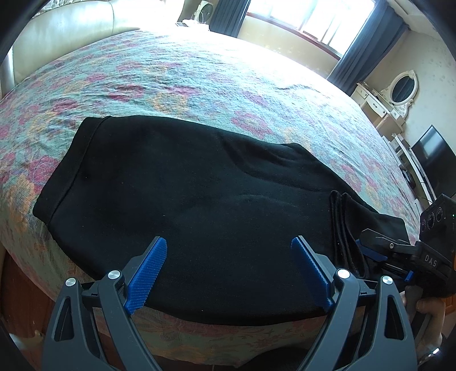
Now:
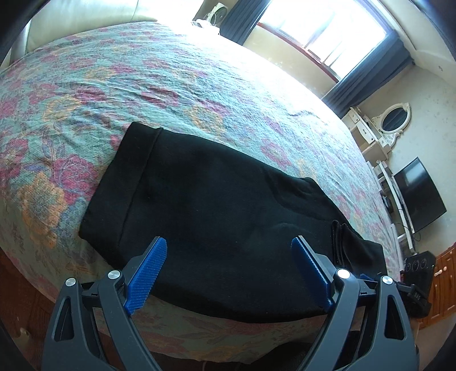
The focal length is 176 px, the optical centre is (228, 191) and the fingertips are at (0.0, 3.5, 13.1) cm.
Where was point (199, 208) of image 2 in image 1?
[133, 184]
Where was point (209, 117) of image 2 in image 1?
[172, 100]
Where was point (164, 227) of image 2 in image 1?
[95, 204]
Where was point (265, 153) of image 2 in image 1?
[237, 123]
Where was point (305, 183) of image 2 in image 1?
[288, 149]
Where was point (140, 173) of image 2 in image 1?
[82, 158]
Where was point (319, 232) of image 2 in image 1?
[308, 206]
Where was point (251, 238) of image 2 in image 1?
[190, 212]
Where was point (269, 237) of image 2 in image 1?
[220, 210]
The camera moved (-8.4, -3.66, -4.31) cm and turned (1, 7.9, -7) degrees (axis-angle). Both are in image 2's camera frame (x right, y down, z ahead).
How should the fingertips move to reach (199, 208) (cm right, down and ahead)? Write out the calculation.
In image 1: (133, 184)
Lens distortion: too large to triangulate
Depth ≈ 18.6 cm
Right of the camera = (x − centre x) × depth / focal length = (199 − 228) × 18.6 / 176 = -3.1 cm
Down from the camera = (y − centre y) × depth / focal length = (208 − 191) × 18.6 / 176 = 1.8 cm
From the fingertips = (right, down, depth) − fingertips = (-3.1, 1.8, 18.6) − (0.0, 3.5, 13.1) = (-3.1, -1.7, 5.5) cm
Would the fingertips close on that exact spot? no
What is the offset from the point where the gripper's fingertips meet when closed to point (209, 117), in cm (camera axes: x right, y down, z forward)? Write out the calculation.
In image 1: (172, 100)
Lens distortion: too large to triangulate
Depth ≈ 31.3 cm
Right of the camera ≈ -3.6 cm
Down from the camera ≈ -14.0 cm
From the fingertips = (right, down, depth) − fingertips = (-3.6, -14.0, 31.3) − (0.0, 3.5, 13.1) = (-3.6, -17.5, 18.2) cm
Would the fingertips close on that exact spot? no
